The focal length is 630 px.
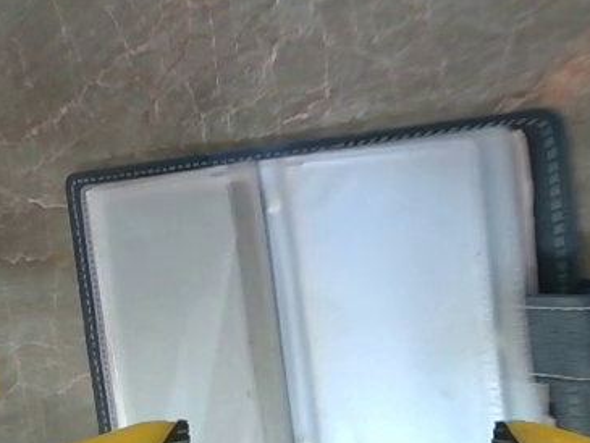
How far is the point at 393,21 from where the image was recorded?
16.3 centimetres

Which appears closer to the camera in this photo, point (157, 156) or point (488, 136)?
point (488, 136)

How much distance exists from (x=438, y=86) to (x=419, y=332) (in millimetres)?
63

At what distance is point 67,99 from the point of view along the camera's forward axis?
0.220 meters

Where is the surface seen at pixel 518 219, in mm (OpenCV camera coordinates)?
(52, -1, 143)

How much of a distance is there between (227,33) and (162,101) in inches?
1.23

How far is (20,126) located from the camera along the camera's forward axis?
0.232 m

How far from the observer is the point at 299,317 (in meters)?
0.174

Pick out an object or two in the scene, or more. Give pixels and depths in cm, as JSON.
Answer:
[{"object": "holder", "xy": [314, 312], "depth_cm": 17.1}]

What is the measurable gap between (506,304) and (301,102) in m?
0.079

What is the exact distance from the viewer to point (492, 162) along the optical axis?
0.471ft

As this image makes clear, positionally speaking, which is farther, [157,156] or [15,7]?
[15,7]

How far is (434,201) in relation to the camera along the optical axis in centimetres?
15.1

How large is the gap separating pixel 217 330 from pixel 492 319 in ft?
0.264

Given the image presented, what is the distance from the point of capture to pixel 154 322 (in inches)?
7.87

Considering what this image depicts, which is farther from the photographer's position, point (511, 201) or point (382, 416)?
point (382, 416)

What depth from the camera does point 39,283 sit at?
0.776 feet

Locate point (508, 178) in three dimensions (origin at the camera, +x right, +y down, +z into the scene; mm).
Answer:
(49, -10, 143)
